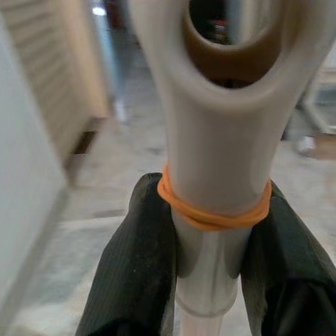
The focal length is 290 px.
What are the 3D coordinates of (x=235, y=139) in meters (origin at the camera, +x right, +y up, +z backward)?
(0.019, 0.008, -0.078)

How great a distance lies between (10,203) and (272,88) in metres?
0.915

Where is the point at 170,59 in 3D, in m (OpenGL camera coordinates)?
(0.001, 0.026, -0.068)

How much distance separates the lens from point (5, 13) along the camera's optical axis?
102.9 centimetres

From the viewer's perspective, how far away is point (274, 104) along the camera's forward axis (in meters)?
0.073

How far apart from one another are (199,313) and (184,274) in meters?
0.028

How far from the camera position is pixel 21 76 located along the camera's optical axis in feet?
3.031

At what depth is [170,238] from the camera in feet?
0.217

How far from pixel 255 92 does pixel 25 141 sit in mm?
977

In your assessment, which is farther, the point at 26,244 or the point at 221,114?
the point at 26,244

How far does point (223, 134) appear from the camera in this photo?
0.077 metres

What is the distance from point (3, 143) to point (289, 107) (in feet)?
2.981

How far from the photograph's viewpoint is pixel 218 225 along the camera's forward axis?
0.205ft

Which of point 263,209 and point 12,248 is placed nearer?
point 263,209

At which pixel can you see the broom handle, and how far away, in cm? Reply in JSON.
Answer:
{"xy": [220, 139], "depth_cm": 7.9}

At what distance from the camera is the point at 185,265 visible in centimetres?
7.6

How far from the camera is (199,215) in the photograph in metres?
0.062
